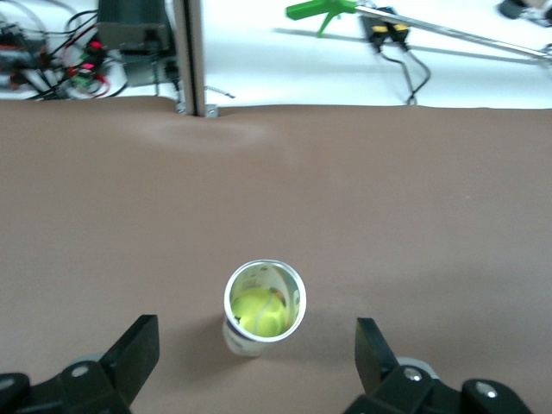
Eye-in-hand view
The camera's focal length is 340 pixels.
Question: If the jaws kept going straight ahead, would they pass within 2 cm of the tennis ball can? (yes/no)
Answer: No

